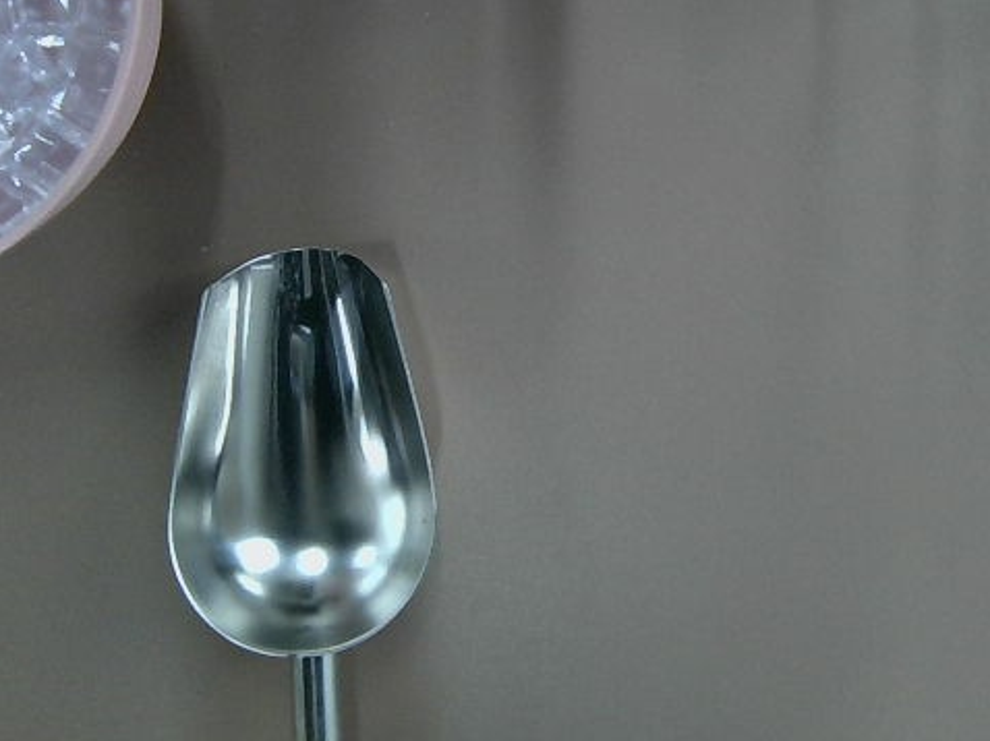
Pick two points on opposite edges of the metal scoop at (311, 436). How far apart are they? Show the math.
Actual size ≈ 14.7 cm
Edge pixels: (284, 654), (334, 253)
Size in the image = √((334 - 284)² + (654 - 253)²) = 404 px
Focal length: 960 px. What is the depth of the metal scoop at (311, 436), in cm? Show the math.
Distance = focal length · actual size / size in the image = 960 · 14.7 / 404 = 34.9 cm
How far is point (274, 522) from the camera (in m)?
0.35
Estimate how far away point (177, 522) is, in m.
0.35
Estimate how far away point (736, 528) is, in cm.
40.1
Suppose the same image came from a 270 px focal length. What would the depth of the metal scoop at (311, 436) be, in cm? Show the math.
Distance = focal length · actual size / size in the image = 270 · 14.7 / 404 = 9.8 cm
